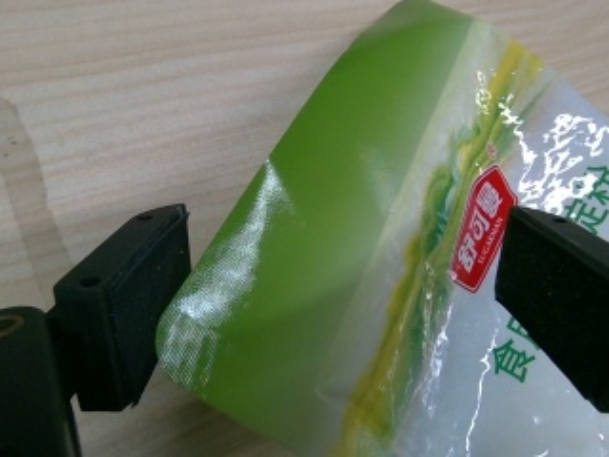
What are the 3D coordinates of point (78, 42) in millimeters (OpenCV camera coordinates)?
(-68, -56, 127)

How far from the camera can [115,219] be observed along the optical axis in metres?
0.121

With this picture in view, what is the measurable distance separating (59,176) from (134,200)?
0.069ft

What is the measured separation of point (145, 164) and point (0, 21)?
58mm

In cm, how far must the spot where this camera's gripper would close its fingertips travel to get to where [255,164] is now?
4.3

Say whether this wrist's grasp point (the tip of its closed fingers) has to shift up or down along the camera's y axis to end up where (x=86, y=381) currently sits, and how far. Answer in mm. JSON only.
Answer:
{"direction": "down", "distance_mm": 24}

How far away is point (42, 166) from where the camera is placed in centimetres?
11.9

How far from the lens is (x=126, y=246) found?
0.263 ft

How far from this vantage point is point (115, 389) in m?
0.072

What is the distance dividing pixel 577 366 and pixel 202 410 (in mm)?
95

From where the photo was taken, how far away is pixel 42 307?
11.3cm

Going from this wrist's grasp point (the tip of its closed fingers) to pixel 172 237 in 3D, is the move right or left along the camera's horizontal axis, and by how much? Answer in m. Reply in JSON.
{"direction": "left", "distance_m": 0.042}

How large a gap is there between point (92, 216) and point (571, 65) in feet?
0.645

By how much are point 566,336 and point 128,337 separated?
0.083 meters

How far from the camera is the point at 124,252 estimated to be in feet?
0.256

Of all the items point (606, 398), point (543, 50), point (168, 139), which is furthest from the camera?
point (543, 50)

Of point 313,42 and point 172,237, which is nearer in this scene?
point 172,237

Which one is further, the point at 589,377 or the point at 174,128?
the point at 174,128

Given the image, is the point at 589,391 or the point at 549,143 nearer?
the point at 589,391

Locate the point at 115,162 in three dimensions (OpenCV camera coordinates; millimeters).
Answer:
(-56, -19, 123)

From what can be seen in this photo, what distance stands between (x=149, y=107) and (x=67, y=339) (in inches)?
3.21

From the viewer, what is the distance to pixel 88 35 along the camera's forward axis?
128mm

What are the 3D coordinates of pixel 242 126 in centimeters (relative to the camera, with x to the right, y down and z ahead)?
(-2.0, -3.3, 13.5)

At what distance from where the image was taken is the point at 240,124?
134 mm

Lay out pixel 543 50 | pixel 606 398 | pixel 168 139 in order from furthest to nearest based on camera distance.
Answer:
pixel 543 50 > pixel 168 139 > pixel 606 398

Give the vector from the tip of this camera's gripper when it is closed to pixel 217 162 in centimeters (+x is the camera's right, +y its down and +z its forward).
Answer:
(-4.0, -2.3, 2.0)

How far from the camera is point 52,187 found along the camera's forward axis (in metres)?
0.118
